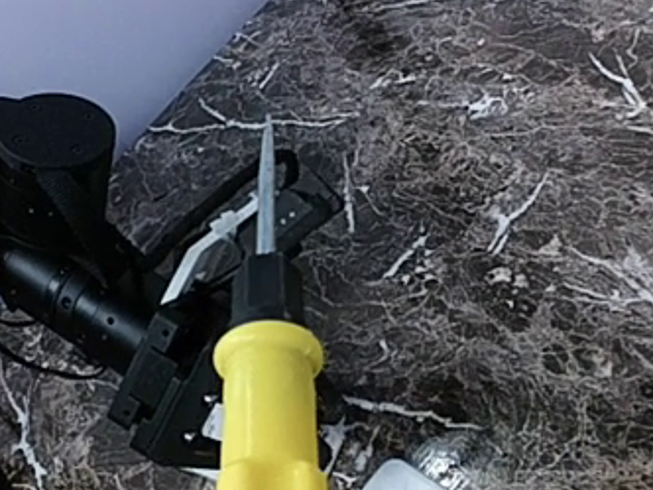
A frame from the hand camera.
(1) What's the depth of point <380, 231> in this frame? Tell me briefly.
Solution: The camera sees point <380, 231> at a depth of 0.471 metres.
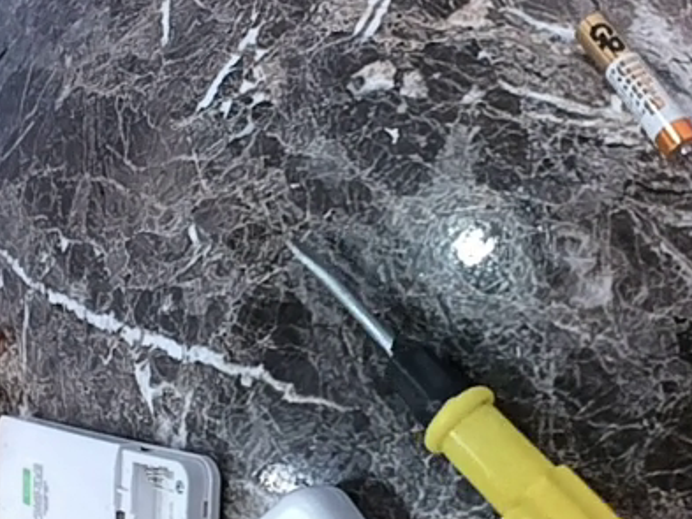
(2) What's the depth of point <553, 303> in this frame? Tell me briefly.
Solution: The camera sees point <553, 303> at a depth of 0.134 metres.
